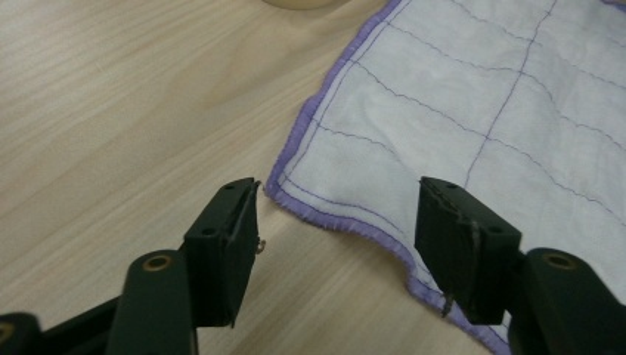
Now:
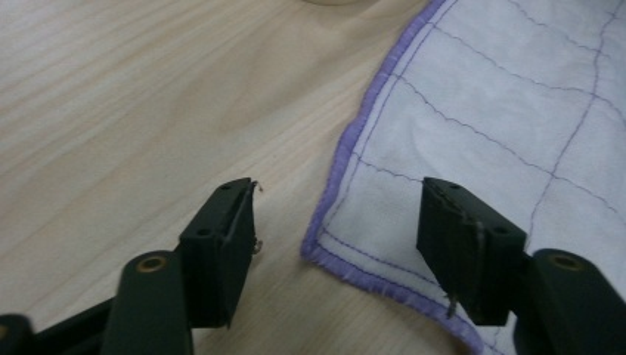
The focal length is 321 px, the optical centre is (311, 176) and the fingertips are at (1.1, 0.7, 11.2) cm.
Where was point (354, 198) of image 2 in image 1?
[313, 153]
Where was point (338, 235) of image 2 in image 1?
[299, 183]
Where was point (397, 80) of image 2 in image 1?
[353, 64]
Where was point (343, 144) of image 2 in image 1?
[304, 112]
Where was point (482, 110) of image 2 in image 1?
[426, 87]
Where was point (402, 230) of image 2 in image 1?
[353, 178]
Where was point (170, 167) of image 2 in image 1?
[163, 133]
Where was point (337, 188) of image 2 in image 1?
[297, 145]
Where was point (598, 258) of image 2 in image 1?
[523, 201]
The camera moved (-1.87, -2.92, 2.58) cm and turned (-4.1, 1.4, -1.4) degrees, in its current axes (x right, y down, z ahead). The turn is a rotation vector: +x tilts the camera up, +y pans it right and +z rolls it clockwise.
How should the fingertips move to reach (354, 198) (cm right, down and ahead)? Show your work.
In image 1: (313, 153)
Lens distortion: small
Corrected for the turn = (313, 153) rotated by (4.1, -1.4, 1.4) degrees = (306, 130)
Shift in y = 130 - 198 = -68 px
Pixels from centre = 130 - 176 = -46 px
Depth = (focal length * move down - pixels from centre * move ahead) / shift = (321 * (-2.92) - (-46) * 2.58) / (-68) = (-937.32 - (-118.68)) / (-68) = -818.64 / (-68) = 12.0 cm
Right of the camera = (x - centre x) * depth / focal length = (354 - 311) * 12.0 / 321 = 1.6 cm
Down from the camera = (y - centre y) * depth / focal length = (198 - 176) * 12.0 / 321 = 0.8 cm
Offset = (right, down, depth) - fingertips = (1.6, 0.8, 12.0) - (1.1, 0.7, 11.2) = (0.5, 0.1, 0.8) cm
Between the fingers? maybe
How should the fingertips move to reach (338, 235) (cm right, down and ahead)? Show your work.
In image 1: (299, 183)
Lens distortion: small
Corrected for the turn = (299, 183) rotated by (4.1, -1.4, 1.4) degrees = (291, 160)
Shift in y = 160 - 235 = -75 px
Pixels from centre = 160 - 176 = -16 px
Depth = (focal length * move down - pixels from centre * move ahead) / shift = (321 * (-2.92) - (-16) * 2.58) / (-75) = (-937.32 - (-41.28)) / (-75) = -896.04 / (-75) = 11.9 cm
Right of the camera = (x - centre x) * depth / focal length = (338 - 311) * 11.9 / 321 = 1.0 cm
Down from the camera = (y - centre y) * depth / focal length = (235 - 176) * 11.9 / 321 = 2.2 cm
Offset = (right, down, depth) - fingertips = (1.0, 2.2, 11.9) - (1.1, 0.7, 11.2) = (-0.1, 1.5, 0.7) cm
Between the fingers? maybe
